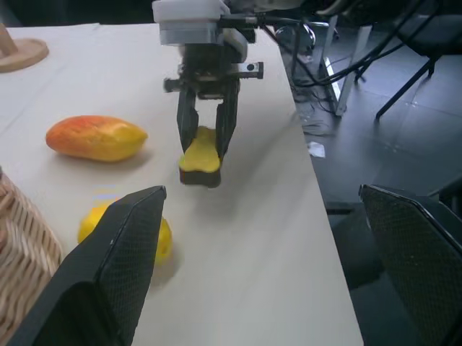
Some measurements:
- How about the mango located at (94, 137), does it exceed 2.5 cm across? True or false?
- true
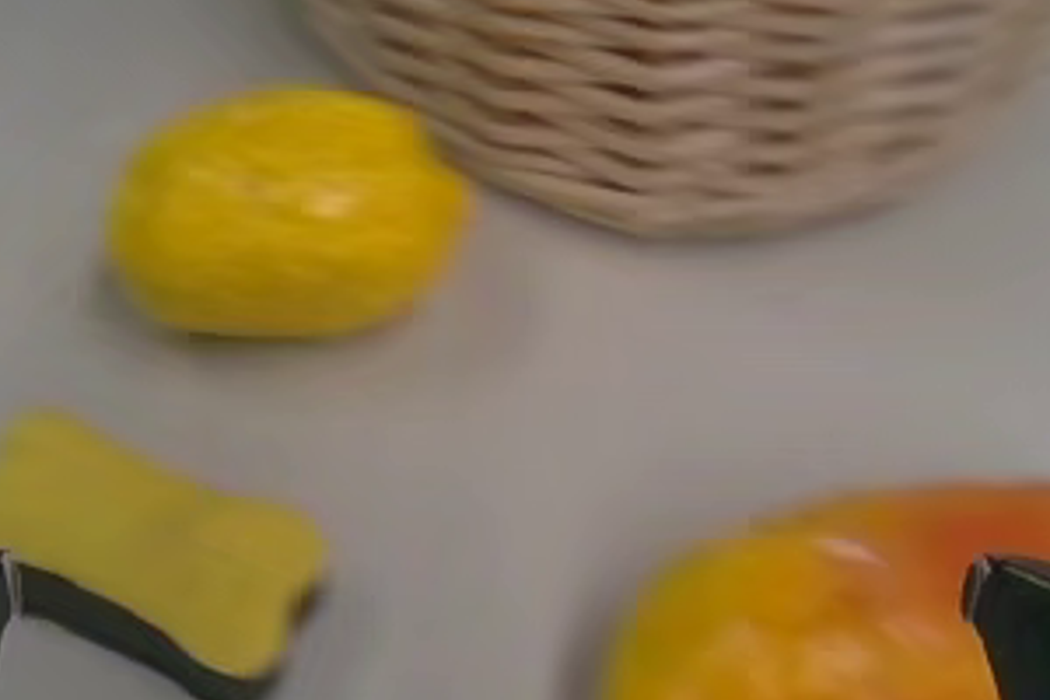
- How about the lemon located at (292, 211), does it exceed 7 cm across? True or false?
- false
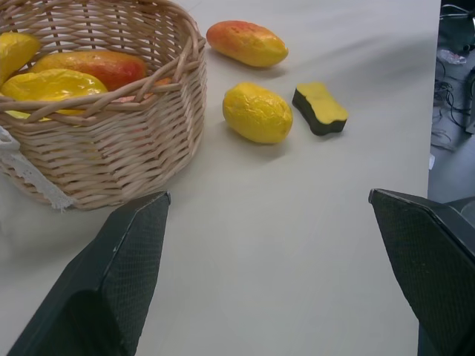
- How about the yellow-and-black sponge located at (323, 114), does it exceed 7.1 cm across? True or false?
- false
